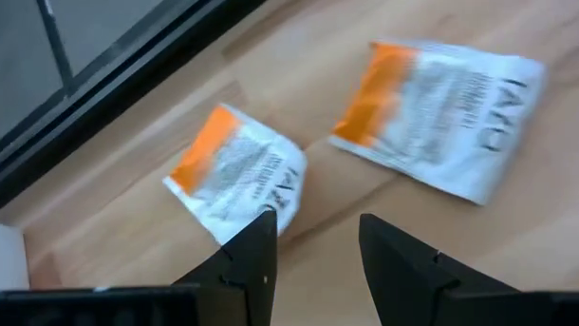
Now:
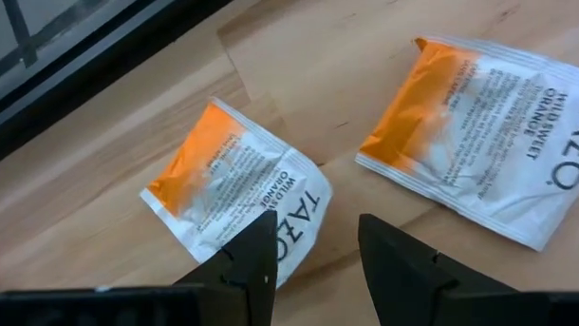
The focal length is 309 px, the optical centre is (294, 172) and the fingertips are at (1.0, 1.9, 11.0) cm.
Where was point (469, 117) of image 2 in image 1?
[416, 100]
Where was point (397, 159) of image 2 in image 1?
[361, 138]
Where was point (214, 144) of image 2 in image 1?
[219, 137]
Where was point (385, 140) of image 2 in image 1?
[351, 123]
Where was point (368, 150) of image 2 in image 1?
[339, 133]
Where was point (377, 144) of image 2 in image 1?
[345, 127]
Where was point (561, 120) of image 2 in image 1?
[488, 97]
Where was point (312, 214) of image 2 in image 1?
[294, 184]
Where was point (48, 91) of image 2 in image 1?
[82, 116]
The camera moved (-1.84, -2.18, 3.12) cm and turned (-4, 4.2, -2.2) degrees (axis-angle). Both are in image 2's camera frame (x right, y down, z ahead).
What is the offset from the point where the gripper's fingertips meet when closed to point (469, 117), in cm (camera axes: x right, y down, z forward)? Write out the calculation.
Match in image 1: (416, 100)
Lens distortion: small
Without the rotation = (416, 100) rotated by (4, -4.2, 2.2) degrees = (395, 83)
Shift in x = 395 - 469 = -74 px
Pixels from centre = 395 - 294 = 101 px
Depth = (focal length · move right - pixels from centre · move ahead) / shift = (309 · (-1.84) - 101 · 3.12) / (-74) = (-568.56 - 315.12) / (-74) = -883.68 / (-74) = 11.9 cm
Right of the camera = (x - centre x) · depth / focal length = (469 - 294) · 11.9 / 309 = 6.7 cm
Down from the camera = (y - centre y) · depth / focal length = (117 - 172) · 11.9 / 309 = -2.1 cm
From the fingertips = (right, down, depth) - fingertips = (6.7, -2.1, 11.9) - (1.0, 1.9, 11.0) = (5.7, -4.0, 0.9) cm
Between the fingers? no
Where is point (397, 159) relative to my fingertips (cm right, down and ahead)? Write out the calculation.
Match in image 1: (361, 138)
Lens distortion: small
Without the rotation = (361, 138) rotated by (4, -4.2, 2.2) degrees = (340, 119)
Shift in x = 340 - 397 = -57 px
Pixels from centre = 340 - 294 = 46 px
Depth = (focal length · move right - pixels from centre · move ahead) / shift = (309 · (-1.84) - 46 · 3.12) / (-57) = (-568.56 - 143.52) / (-57) = -712.08 / (-57) = 12.5 cm
Right of the camera = (x - centre x) · depth / focal length = (397 - 294) · 12.5 / 309 = 4.2 cm
Down from the camera = (y - centre y) · depth / focal length = (159 - 172) · 12.5 / 309 = -0.5 cm
From the fingertips = (right, down, depth) - fingertips = (4.2, -0.5, 12.5) - (1.0, 1.9, 11.0) = (3.2, -2.4, 1.5) cm
Between the fingers? no
